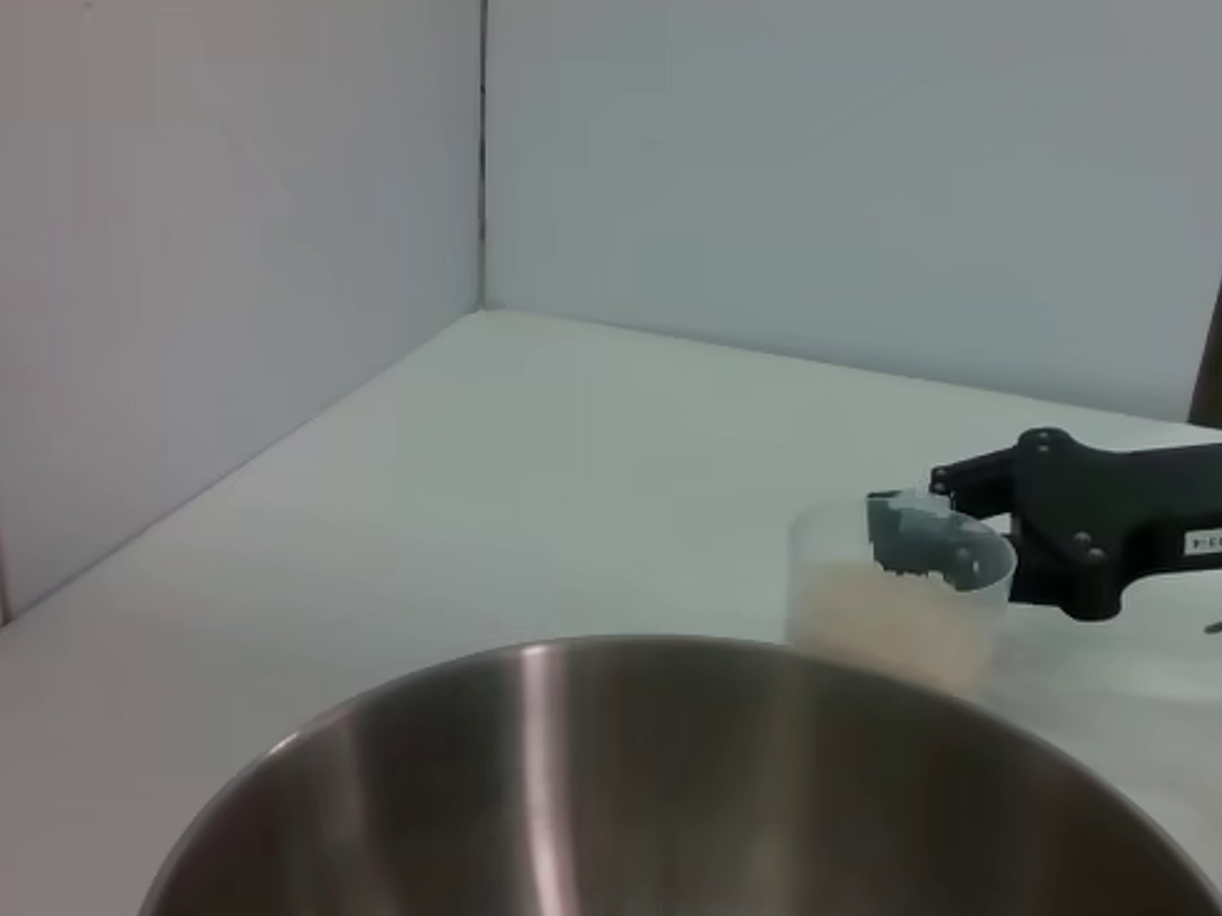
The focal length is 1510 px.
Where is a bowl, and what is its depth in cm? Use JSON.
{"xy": [593, 864], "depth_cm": 40.0}
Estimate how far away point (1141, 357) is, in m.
0.78
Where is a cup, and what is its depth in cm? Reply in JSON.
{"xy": [914, 598], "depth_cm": 48.5}
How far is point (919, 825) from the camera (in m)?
0.38
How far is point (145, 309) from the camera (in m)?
0.59
